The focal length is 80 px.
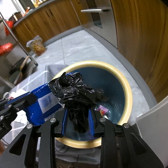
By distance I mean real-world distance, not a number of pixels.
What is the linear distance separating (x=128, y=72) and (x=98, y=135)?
1.780ft

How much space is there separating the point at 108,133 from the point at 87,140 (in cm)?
13.0

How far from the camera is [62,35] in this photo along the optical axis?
3.972ft

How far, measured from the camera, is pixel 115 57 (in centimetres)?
61.1

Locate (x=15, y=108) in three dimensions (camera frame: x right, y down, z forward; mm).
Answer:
(-95, 34, 76)

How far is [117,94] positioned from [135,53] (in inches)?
10.14

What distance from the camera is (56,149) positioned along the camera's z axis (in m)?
0.165

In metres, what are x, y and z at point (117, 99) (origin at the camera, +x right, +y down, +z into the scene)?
(0.113, 0.053, 0.251)

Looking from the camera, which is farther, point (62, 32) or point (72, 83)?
point (62, 32)

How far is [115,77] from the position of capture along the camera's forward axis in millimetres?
220

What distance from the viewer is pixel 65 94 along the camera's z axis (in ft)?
0.339

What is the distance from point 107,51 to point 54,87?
2.250 feet

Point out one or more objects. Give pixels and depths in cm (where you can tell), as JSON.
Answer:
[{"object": "lined waste basket", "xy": [37, 45], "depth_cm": 95.4}, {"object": "round trash bin", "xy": [128, 88], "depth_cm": 17.3}, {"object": "flat blue wrapper", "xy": [39, 110], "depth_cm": 12.6}, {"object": "metal shelf rack", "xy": [13, 33]}, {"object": "crumpled black plastic bag", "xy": [77, 93], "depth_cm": 10.0}, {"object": "white curved wall", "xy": [162, 116]}]

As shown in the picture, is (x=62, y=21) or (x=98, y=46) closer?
(x=98, y=46)

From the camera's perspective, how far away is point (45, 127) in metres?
0.060

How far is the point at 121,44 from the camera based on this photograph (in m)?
0.412

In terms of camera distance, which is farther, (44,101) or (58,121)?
(44,101)

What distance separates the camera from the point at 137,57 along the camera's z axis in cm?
31.9
